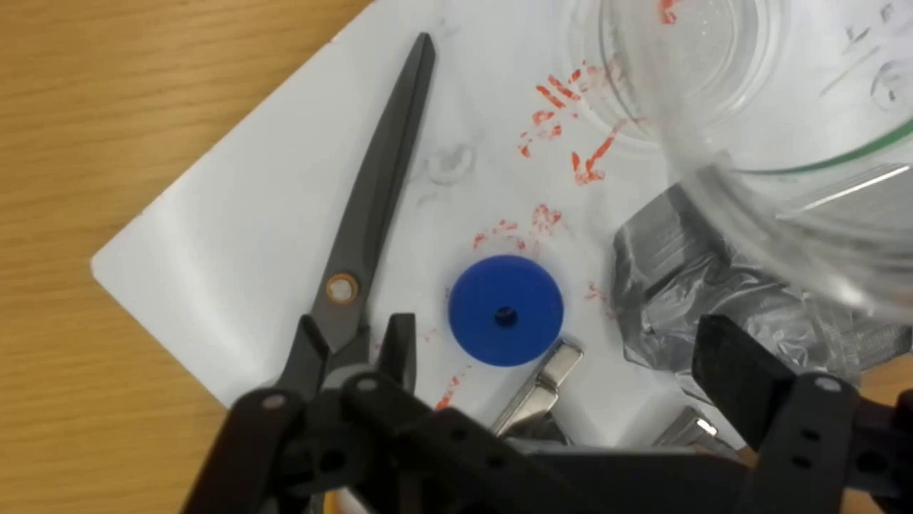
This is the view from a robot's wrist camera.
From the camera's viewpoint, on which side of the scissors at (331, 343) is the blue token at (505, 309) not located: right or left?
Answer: left
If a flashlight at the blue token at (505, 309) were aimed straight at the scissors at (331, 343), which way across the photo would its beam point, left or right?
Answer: left
